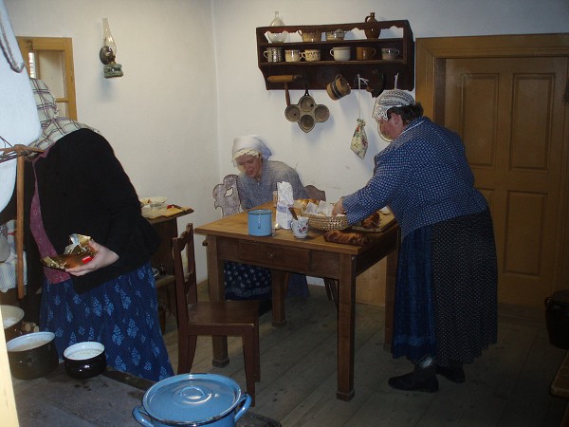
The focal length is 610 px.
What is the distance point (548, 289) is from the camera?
13.1 feet

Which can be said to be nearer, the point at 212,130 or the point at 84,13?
the point at 84,13

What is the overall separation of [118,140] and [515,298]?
285 centimetres

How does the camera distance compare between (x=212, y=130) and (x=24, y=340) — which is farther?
(x=212, y=130)

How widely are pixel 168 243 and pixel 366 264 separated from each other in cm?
145

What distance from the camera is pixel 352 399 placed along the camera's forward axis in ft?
10.1

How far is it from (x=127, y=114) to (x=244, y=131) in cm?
105

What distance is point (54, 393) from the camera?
133 centimetres

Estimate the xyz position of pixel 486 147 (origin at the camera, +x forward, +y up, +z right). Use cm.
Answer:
(404, 44, 134)

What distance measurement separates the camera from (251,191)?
4.12 meters

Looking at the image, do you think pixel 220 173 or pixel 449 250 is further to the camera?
pixel 220 173

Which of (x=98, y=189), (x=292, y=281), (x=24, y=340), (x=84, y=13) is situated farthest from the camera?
(x=292, y=281)

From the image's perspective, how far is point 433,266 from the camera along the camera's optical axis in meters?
2.91

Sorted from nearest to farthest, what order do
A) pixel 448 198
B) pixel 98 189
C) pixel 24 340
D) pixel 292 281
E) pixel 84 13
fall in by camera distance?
pixel 24 340
pixel 98 189
pixel 448 198
pixel 84 13
pixel 292 281

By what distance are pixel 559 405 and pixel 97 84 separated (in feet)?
10.2

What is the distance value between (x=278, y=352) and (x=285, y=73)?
203 cm

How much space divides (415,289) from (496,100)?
1.64m

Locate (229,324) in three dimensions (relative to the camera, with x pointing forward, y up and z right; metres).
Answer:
(2.94, -0.54, -0.27)

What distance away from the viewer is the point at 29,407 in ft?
4.17

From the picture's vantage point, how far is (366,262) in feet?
9.98

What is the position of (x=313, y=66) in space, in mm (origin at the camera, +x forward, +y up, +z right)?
(4336, 1041, 206)

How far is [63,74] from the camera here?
3.55 meters

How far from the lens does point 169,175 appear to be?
4387mm
